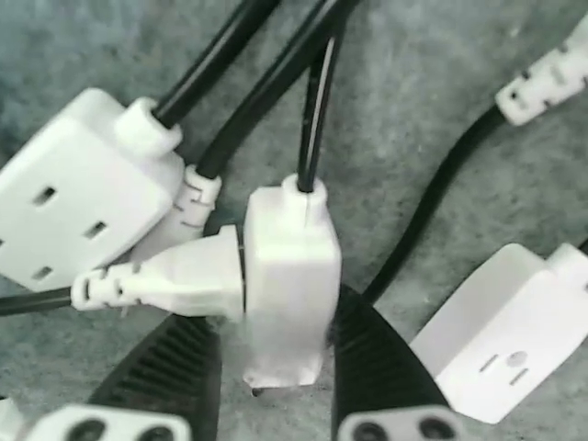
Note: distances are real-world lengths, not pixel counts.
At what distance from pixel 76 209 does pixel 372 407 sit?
7.8 cm

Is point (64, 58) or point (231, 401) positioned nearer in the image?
point (64, 58)

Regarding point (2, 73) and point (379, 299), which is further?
point (379, 299)

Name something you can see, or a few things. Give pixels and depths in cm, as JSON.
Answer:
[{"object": "white two-prong plug", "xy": [179, 276], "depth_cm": 10.5}, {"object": "white outlet socket", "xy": [287, 276], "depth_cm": 10.2}, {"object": "loose white plug", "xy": [549, 73], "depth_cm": 8.3}]

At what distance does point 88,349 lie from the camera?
0.137 metres

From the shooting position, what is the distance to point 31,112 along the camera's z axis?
9.3cm

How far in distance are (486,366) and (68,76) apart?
12.8 centimetres

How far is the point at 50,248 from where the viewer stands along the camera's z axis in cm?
10.1

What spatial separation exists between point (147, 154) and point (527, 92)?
3.21 inches

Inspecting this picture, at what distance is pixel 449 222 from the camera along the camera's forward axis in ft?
0.365

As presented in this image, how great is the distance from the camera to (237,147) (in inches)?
3.80

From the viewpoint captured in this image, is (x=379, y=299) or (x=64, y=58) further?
(x=379, y=299)

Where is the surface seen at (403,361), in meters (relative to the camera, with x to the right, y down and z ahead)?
(0.023, 0.032, 0.095)

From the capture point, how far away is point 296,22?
8.6cm

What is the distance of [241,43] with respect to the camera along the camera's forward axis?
0.273ft

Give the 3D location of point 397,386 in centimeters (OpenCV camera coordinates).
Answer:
(2.0, 3.5, 8.9)

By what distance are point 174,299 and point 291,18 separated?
71mm

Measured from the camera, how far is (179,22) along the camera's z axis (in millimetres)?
84
